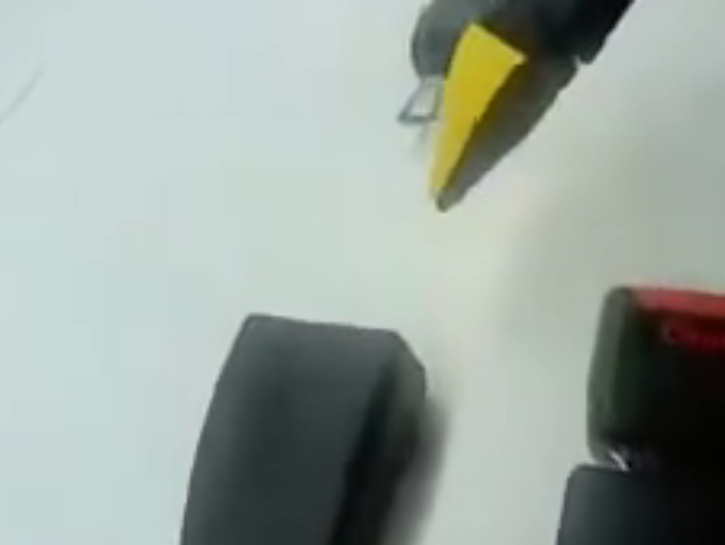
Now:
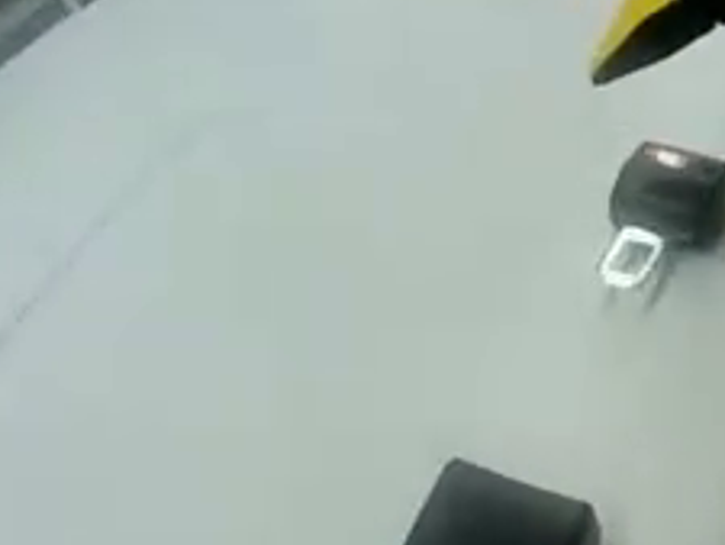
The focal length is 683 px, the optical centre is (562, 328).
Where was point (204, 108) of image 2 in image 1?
[23, 78]
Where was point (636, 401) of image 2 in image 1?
[457, 238]
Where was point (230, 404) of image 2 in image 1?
[53, 339]
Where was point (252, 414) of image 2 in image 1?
[74, 342]
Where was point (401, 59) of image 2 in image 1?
out of view
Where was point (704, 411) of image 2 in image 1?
[532, 234]
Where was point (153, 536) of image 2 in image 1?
out of view
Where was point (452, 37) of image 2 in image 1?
out of view
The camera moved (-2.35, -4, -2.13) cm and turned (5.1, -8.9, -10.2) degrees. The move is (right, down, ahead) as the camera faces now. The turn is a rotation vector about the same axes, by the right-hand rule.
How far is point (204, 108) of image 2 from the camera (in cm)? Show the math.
Same point in image 1: (23, 78)
Lens distortion: too large to triangulate
Depth by eye ~ 44.5 cm
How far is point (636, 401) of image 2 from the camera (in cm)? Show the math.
Same point in image 1: (457, 238)
Lens distortion: small
With the camera's turn undone = (457, 238) rotated by (-5.1, 8.9, 10.2) degrees = (576, 292)
Disparity in y = 292 - 401 = -109 px
Pixels from centre = 292 - 328 = -36 px
Depth = (focal length * move down - pixels from centre * move ahead) / disparity = (683 * (-4) - (-36) * (-2.13)) / (-109) = (-2732 - 76.68) / (-109) = -2808.68 / (-109) = 25.8 cm
